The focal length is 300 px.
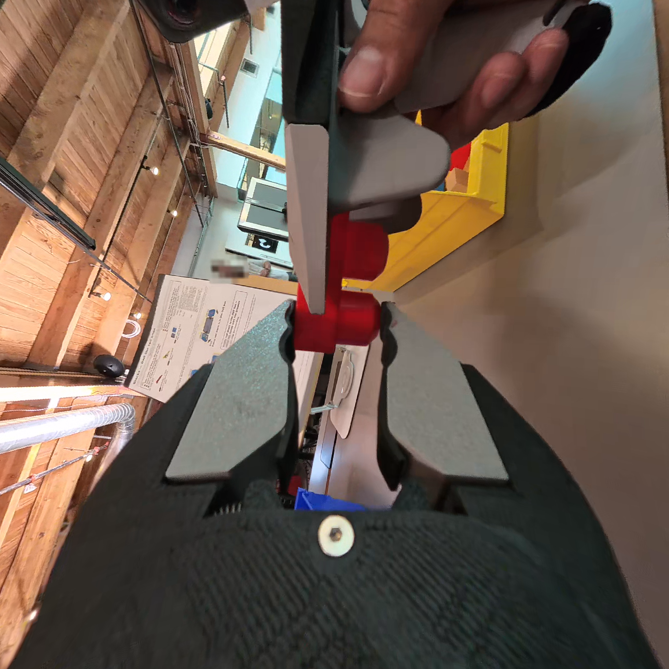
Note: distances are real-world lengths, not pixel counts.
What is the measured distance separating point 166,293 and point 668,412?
0.825 meters

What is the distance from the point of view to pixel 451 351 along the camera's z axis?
0.337m

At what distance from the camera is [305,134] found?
0.317 feet

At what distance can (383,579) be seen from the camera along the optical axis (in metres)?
0.045

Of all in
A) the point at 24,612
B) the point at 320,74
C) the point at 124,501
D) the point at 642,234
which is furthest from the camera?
the point at 24,612

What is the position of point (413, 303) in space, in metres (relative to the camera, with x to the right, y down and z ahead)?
(0.124, -0.048, 0.459)

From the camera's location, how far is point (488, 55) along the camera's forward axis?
4.54 inches

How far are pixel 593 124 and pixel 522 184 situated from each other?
0.065 meters

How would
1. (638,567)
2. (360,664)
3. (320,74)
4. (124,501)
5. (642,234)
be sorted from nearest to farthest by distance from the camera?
1. (360,664)
2. (124,501)
3. (320,74)
4. (638,567)
5. (642,234)

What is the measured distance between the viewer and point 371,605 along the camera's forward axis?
0.141 feet

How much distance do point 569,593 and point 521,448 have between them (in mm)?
27

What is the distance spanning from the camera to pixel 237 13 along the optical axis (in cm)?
14.7

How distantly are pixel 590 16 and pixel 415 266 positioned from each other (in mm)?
327

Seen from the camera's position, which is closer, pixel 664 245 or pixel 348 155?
pixel 348 155

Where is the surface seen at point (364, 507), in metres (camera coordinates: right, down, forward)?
(0.045, 0.260, 0.446)

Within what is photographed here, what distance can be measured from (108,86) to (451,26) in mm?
5359

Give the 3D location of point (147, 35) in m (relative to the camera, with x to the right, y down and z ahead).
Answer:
(-2.562, -4.103, 4.029)

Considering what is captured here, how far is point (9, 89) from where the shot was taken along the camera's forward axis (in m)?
2.515

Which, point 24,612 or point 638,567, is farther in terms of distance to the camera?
point 24,612

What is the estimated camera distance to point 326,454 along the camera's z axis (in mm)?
719

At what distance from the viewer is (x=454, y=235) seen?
0.342m

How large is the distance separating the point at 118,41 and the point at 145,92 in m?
0.782

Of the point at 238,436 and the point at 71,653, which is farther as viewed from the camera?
the point at 238,436
